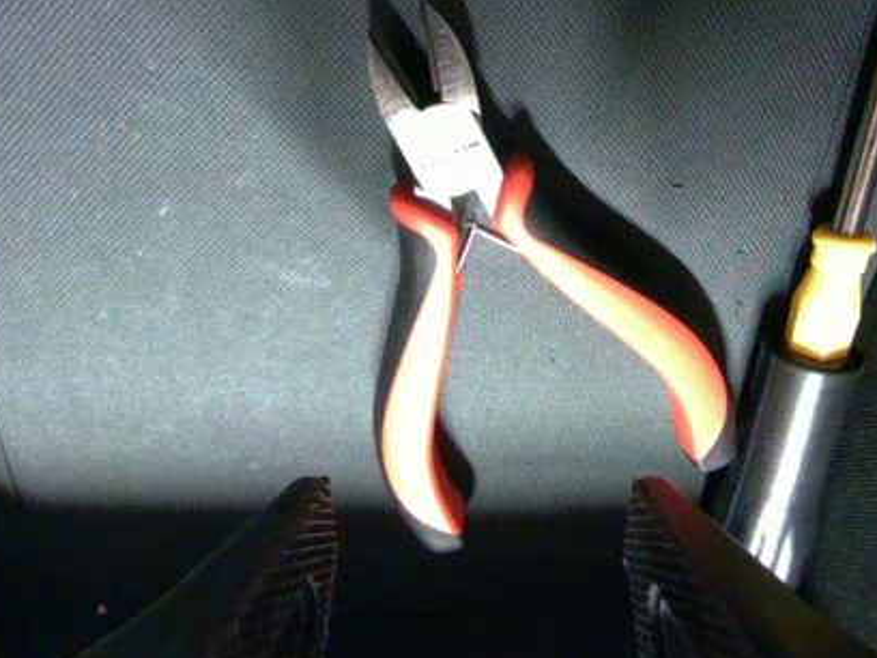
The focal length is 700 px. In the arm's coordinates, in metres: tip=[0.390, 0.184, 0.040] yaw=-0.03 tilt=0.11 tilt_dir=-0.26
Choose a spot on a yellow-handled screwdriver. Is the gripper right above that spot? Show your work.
Yellow-handled screwdriver: at (850, 218)
Where the gripper would land: (453, 343)
Error right in the image: about 0.073 m
Error up in the image: about 0.027 m
Image right, in the arm's axes = (cos(yaw), sin(yaw)) = (cos(-0.03), sin(-0.03)) = (1.000, -0.030)
Image up, in the arm's axes = (-sin(yaw), cos(yaw)) = (0.030, 1.000)
Move = error right * image right + error up * image up = 0.073 * (1.000, -0.030) + 0.027 * (0.030, 1.000) = (0.074, 0.025) m
Target = tip + move = (0.390, 0.184) + (0.074, 0.025) = (0.464, 0.209) m
Length of the move = sqrt(0.074^2 + 0.025^2) = 0.078 m
Lined up (within 0.02 m)? 0.078 >= 0.02, so no
